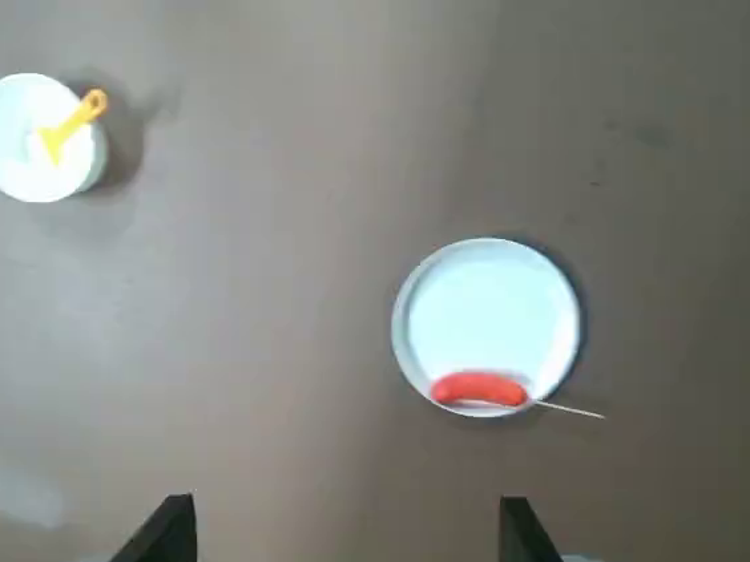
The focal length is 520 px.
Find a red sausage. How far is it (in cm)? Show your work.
Pixel: (462, 385)
Endpoints: (432, 386), (524, 390)
Size in the image = sqrt((524 - 432)^2 + (390 - 386)^2) = 92 px
Actual size: about 9.2 cm
Distance = focal length * actual size / size in the image = 520 * 9.2 / 92 = 52.0 cm
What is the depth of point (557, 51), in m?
0.486
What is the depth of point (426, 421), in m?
0.557
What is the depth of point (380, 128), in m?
0.509
